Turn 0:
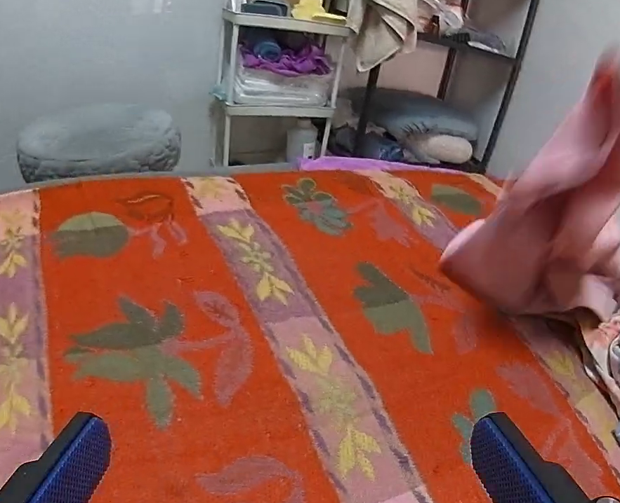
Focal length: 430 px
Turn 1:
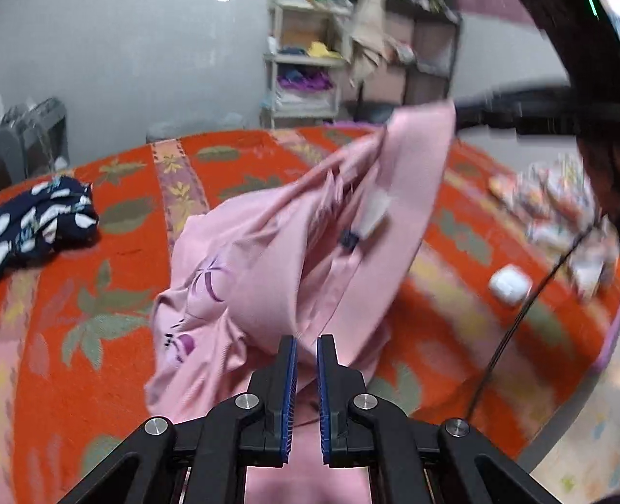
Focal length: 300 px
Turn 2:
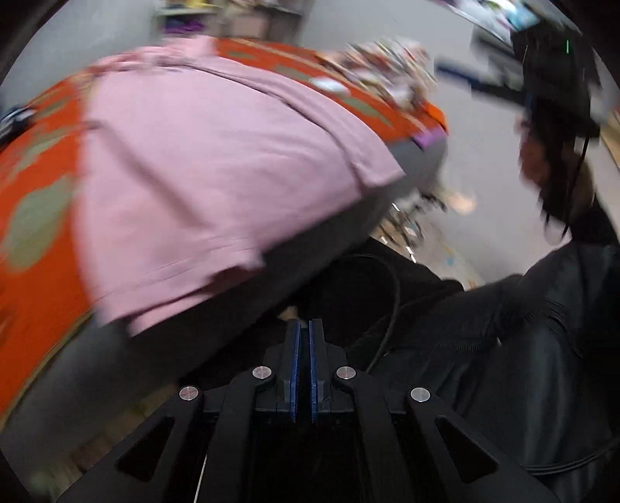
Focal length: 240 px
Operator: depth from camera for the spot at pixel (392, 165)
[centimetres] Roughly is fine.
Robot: Around 24 cm
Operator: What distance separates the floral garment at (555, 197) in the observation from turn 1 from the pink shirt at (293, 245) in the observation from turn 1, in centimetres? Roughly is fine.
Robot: Around 46 cm
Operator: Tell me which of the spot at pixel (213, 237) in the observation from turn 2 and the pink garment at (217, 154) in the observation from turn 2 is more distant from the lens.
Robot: The pink garment at (217, 154) in the observation from turn 2
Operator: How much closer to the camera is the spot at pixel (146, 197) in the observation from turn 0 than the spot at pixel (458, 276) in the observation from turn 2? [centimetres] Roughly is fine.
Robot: 61 cm
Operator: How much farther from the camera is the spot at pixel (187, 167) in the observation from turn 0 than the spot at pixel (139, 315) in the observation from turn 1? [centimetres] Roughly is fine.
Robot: 109 cm
